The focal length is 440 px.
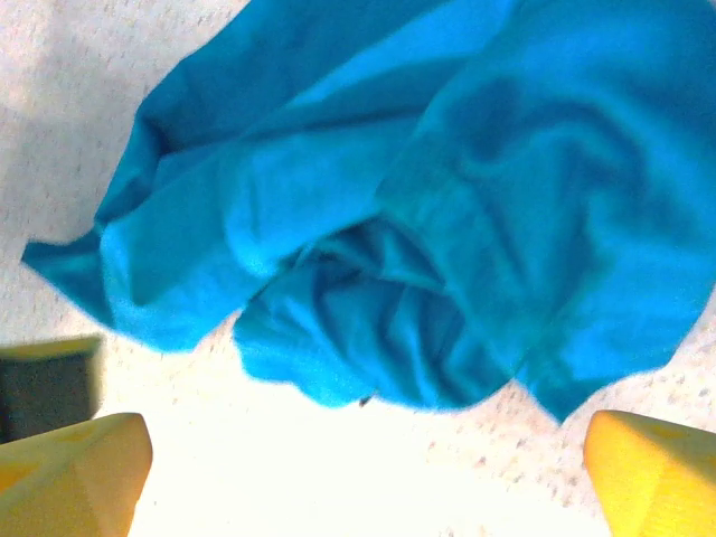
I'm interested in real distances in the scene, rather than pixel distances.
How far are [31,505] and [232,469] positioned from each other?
232mm

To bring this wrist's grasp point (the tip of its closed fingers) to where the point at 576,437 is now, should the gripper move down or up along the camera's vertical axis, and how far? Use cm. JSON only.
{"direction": "down", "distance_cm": 4.2}

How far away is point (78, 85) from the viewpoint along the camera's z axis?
34.3 centimetres

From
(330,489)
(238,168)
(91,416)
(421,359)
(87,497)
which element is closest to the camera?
(87,497)

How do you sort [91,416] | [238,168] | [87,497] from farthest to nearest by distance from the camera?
[91,416], [238,168], [87,497]

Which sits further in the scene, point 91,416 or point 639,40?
point 91,416

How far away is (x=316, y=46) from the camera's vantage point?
0.258m

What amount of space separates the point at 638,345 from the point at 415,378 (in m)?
0.097

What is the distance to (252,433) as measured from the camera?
269 mm

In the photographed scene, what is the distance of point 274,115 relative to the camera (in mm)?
186

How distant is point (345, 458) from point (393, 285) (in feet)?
0.415

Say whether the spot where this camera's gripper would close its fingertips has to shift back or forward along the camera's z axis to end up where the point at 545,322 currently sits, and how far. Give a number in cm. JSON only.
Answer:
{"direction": "forward", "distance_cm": 4.6}

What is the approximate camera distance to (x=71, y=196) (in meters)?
0.341

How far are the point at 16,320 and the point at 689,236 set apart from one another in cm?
45.1

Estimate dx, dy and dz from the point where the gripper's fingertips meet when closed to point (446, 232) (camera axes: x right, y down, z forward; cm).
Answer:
(2.5, -4.7, 4.0)

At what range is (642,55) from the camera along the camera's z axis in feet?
0.345

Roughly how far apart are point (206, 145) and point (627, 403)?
0.256 m

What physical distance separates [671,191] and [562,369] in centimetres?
10.2

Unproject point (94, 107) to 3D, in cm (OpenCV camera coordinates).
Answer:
(-20.5, -12.8, 33.5)

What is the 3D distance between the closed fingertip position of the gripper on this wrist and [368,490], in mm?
170

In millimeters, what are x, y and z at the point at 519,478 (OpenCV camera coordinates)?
(78, 100, 211)

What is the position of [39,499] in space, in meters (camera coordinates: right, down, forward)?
(-0.047, 0.033, 0.064)

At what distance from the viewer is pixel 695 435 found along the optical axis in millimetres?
76

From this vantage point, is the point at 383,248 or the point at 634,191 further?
the point at 383,248

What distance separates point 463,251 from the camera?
0.134 metres

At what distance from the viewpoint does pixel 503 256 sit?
13.1 cm

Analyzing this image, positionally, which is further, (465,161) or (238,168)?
(238,168)
